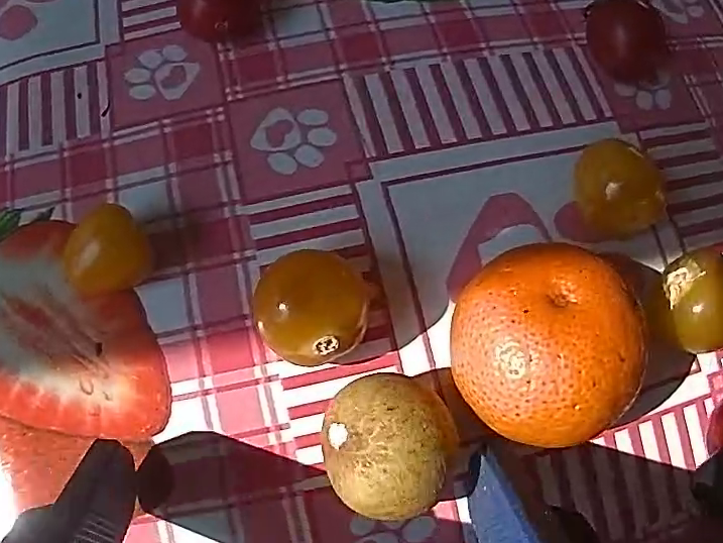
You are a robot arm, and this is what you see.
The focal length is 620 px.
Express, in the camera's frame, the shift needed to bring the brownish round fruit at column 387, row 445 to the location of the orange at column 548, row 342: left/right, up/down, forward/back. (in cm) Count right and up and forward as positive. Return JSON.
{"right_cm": 2.6, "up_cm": 1.8, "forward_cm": -0.8}
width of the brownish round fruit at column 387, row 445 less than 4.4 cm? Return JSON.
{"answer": true}
